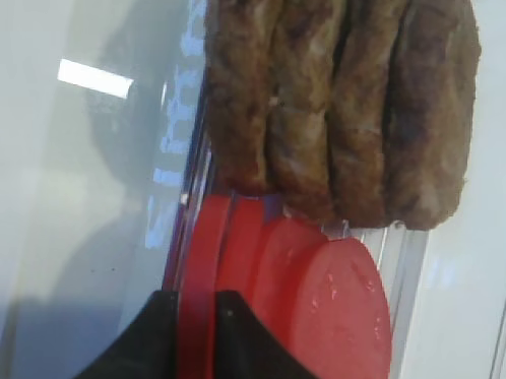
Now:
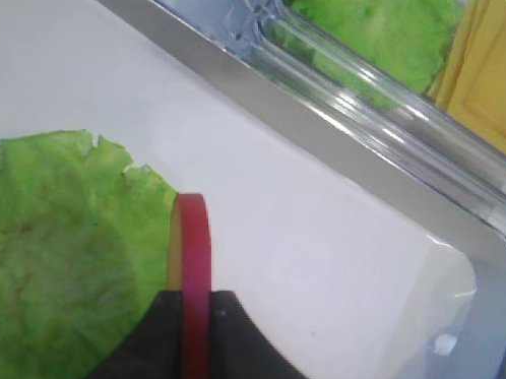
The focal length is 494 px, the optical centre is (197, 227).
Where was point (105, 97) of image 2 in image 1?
out of view
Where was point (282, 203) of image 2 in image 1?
out of view
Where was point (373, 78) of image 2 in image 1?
out of view
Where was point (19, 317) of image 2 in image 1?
out of view
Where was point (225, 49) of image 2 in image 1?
out of view
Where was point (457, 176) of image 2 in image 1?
out of view
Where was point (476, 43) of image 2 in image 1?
out of view
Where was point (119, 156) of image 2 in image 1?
out of view
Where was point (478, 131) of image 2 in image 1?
out of view
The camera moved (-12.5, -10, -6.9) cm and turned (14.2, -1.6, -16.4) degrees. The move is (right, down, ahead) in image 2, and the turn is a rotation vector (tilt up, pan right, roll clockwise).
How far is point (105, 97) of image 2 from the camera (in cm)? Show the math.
Match in image 1: out of view, so can't triangulate
Estimated depth ≈ 24.0 cm
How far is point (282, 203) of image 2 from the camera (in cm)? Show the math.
Match in image 1: out of view, so can't triangulate
Estimated depth ≈ 25.9 cm
